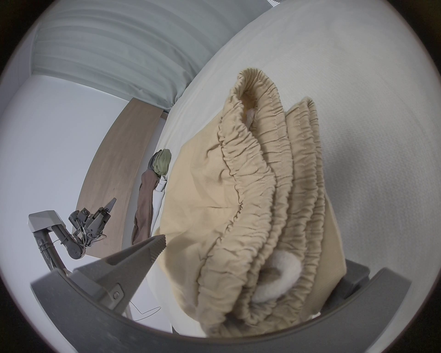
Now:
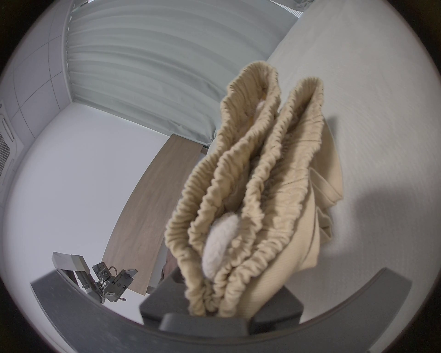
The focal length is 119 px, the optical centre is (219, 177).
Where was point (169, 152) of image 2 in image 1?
[129, 116]
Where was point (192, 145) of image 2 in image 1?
[152, 109]
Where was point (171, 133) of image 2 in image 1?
[131, 97]
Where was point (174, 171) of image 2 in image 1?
[135, 134]
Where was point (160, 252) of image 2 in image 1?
[128, 211]
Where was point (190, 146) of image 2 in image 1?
[150, 110]
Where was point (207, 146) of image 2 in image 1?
[167, 111]
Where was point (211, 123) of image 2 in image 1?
[173, 87]
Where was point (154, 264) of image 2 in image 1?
[124, 226]
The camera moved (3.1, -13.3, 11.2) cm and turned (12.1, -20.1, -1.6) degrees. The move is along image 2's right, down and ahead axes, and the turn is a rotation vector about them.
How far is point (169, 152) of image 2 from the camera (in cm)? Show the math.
Match in image 1: (129, 116)
Lens distortion: too large to triangulate
Depth by eye ≈ 114.7 cm
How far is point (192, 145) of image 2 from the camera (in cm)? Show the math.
Match in image 1: (152, 109)
Lens distortion: too large to triangulate
Depth by eye ≈ 129.0 cm
